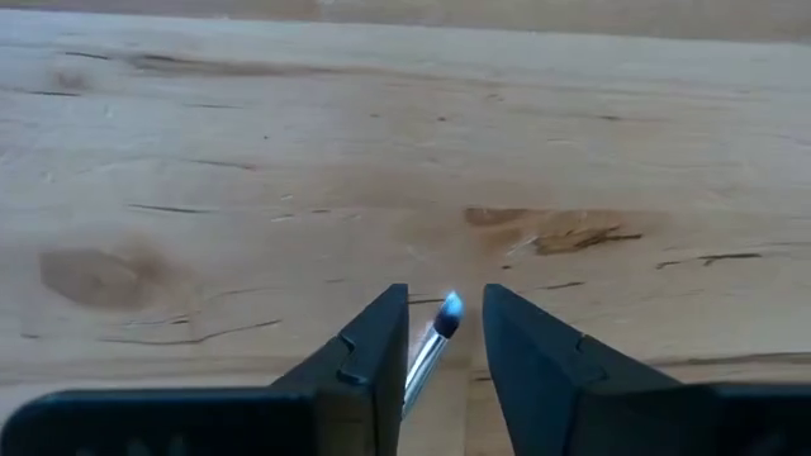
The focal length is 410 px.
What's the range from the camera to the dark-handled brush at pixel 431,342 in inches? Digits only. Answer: 4.5
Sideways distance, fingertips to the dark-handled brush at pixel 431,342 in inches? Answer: 0.2 to the left
